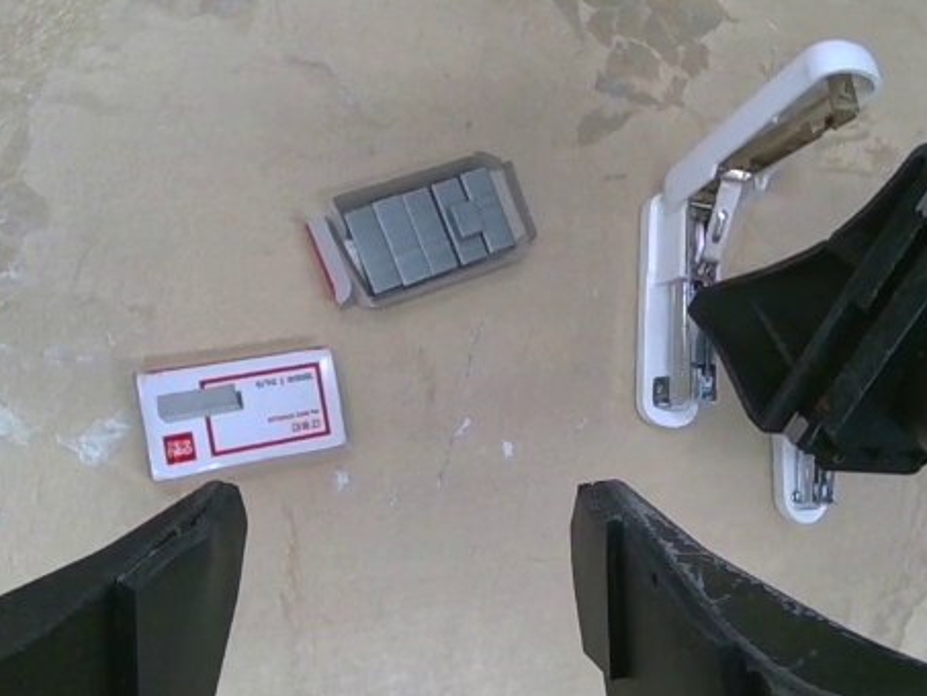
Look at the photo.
the red-and-white box breadth (millimetres)	36
the red-and-white box actual length (millimetres)	68
depth reading for the red-and-white box (millimetres)	309
